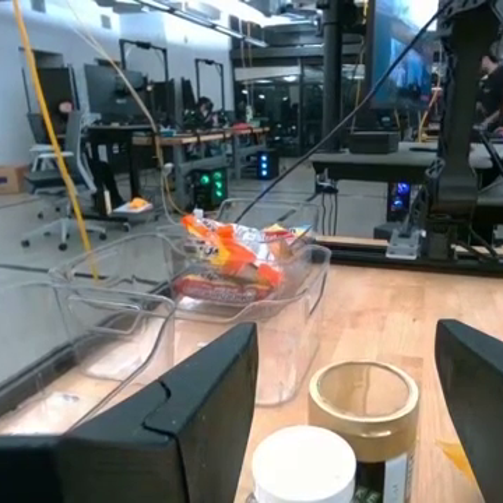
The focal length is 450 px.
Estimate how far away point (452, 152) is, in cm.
68.1
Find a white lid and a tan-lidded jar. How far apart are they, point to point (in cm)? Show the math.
White lid: at (305, 460), depth ≈ 19.0 cm
Tan-lidded jar: at (363, 391), depth ≈ 25.1 cm
Gap in the image plane ≈ 3.5 cm
Depth gap = 25.1 - 19.0 = 6.1 cm
Straight-line distance = sqrt(gap in the image plane^2 + depth gap^2) = sqrt(3.5^2 + 6.1^2) = 7.0 cm
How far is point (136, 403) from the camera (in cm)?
6.7
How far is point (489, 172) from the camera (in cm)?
105.3
